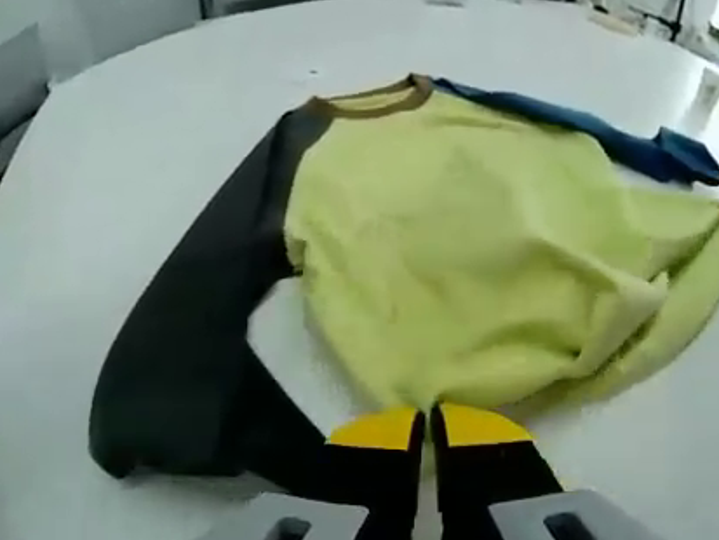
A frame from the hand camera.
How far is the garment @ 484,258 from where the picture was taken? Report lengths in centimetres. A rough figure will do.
18
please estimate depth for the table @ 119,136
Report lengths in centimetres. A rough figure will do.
35
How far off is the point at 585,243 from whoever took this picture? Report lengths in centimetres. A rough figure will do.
19
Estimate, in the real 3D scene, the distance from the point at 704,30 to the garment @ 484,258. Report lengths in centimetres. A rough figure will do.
406
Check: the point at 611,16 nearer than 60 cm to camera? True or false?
false
